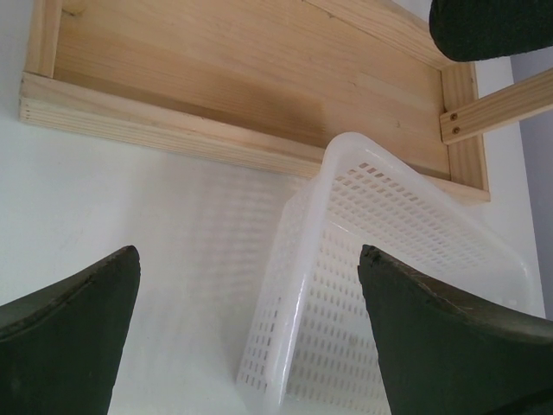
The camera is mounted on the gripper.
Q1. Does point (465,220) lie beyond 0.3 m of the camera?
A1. yes

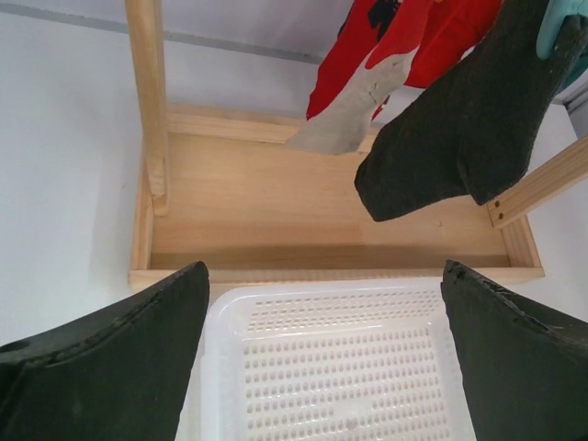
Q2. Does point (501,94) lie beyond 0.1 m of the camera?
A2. yes

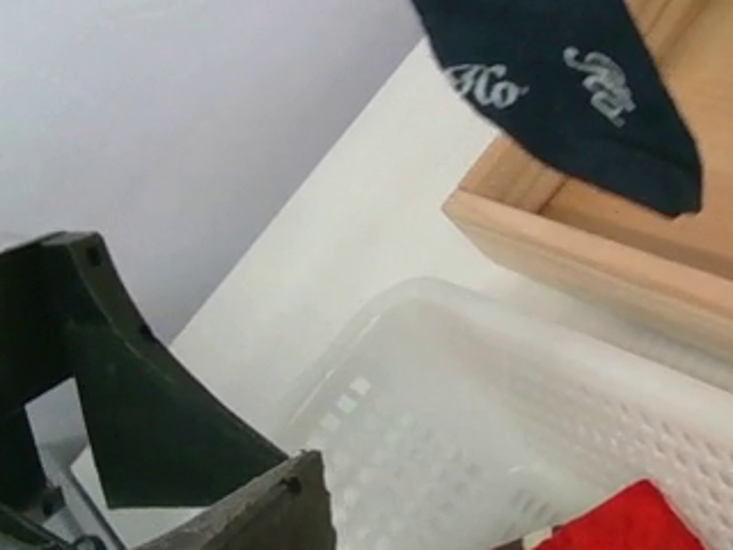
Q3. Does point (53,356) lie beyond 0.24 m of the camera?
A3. yes

